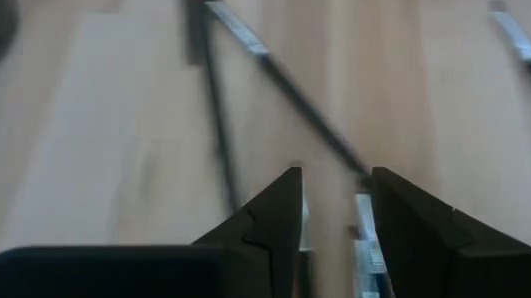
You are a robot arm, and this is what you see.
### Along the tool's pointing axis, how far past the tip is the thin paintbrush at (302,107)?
0.043 metres.

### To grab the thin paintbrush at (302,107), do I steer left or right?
Left.

